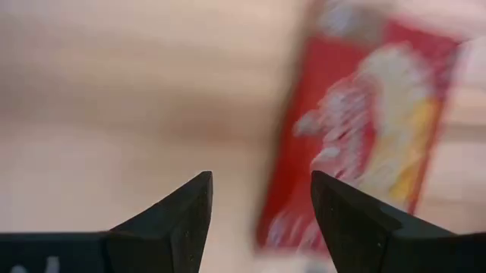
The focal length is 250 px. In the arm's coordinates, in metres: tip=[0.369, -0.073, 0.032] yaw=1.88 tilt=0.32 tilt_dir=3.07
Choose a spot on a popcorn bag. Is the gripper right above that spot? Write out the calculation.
Popcorn bag: pixel (365, 111)
Spot straight below the gripper: (251, 165)
Error right in the picture: about 0.075 m
Error up in the picture: about 0.033 m
Picture right, in the arm's axes = (cos(yaw), sin(yaw)) = (cos(1.88), sin(1.88)) = (-0.304, 0.953)
Picture up, in the arm's axes = (-sin(yaw), cos(yaw)) = (-0.953, -0.304)
Move = error right * picture right + error up * picture up = 0.075 * (-0.304, 0.953) + 0.033 * (-0.953, -0.304) = (-0.054, 0.061) m
New position = tip + move = (0.369, -0.073) + (-0.054, 0.061) = (0.315, -0.012) m
Length of the move = sqrt((-0.054)^2 + 0.061^2) = 0.081 m
Lined up (within 0.02 m)? 0.081 >= 0.02, so no
